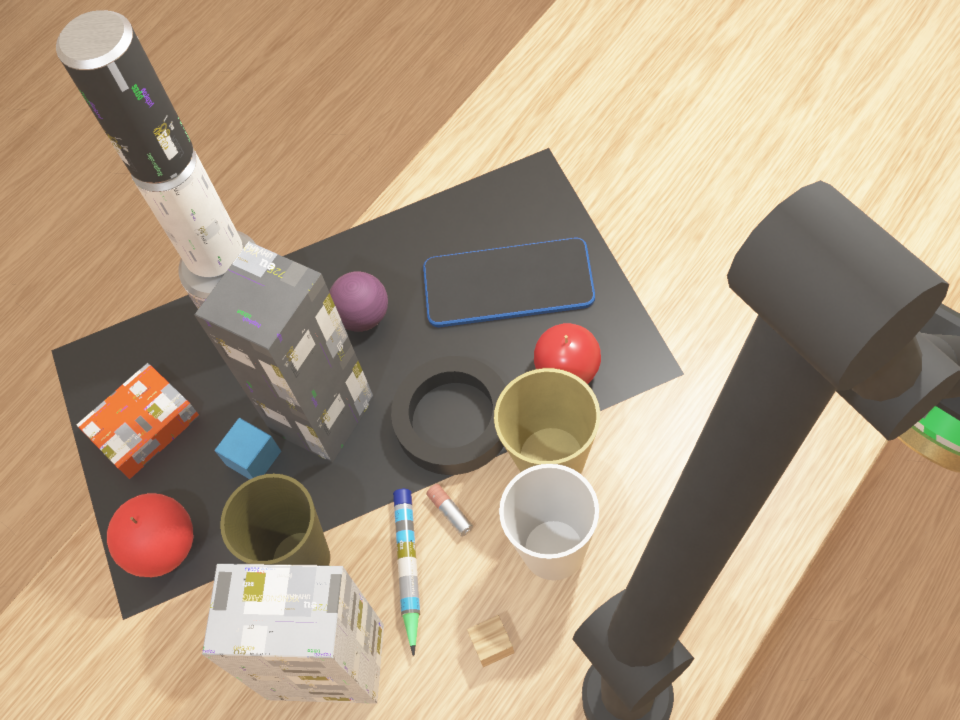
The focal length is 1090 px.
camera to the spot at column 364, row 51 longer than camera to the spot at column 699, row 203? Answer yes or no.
yes
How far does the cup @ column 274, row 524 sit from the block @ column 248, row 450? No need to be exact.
7 centimetres
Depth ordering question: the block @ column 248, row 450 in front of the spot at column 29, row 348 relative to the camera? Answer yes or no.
yes
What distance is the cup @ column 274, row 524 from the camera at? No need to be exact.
93 centimetres
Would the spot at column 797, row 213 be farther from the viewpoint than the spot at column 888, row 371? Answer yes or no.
no
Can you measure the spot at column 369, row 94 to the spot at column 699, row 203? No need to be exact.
133 centimetres
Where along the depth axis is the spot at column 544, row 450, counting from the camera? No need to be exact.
97 centimetres
